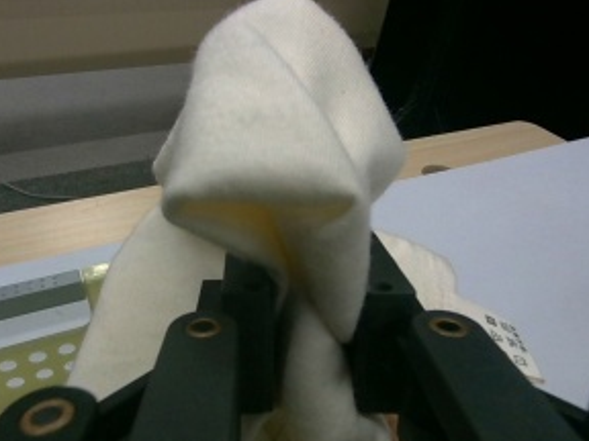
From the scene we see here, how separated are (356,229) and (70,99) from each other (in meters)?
2.27

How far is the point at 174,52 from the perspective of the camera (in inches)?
62.11

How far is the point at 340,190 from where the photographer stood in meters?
0.06

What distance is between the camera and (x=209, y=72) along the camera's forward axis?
0.07m

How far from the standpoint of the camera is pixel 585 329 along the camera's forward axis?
1.156 feet

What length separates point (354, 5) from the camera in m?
1.74

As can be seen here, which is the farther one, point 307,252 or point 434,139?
point 434,139

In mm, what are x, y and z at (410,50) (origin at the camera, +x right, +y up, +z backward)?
(370, 552, -1470)

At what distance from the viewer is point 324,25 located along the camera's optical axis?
7.8 centimetres

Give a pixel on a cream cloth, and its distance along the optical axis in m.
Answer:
[279, 166], 0.062 m

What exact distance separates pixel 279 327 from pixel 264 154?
0.04m

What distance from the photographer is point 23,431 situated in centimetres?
5.1

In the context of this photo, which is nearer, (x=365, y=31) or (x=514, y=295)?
(x=514, y=295)

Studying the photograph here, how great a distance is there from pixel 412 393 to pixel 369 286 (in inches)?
0.74

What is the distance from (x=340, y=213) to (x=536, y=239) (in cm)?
43.1

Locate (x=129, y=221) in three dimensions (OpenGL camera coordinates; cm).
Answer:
(-15.5, -0.1, -40.8)

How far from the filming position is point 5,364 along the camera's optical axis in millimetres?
222
